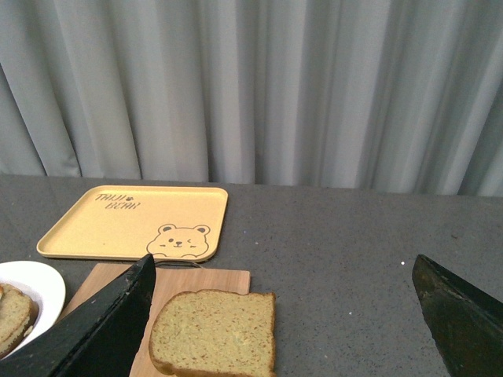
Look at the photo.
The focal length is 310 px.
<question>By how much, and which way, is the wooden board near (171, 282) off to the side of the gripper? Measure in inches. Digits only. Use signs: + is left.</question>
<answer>+4.9</answer>
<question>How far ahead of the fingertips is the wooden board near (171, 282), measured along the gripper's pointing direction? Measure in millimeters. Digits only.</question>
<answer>247</answer>
